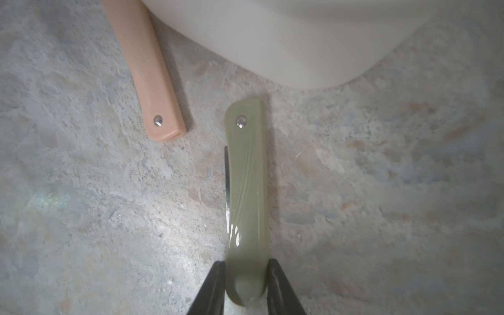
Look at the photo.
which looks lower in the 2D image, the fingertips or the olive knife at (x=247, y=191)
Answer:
the fingertips
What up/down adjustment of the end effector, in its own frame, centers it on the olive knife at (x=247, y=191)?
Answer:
3.7 centimeters up
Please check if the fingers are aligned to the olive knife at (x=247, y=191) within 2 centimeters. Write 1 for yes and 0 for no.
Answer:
0
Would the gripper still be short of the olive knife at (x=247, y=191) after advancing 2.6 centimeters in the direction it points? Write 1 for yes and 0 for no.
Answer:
0
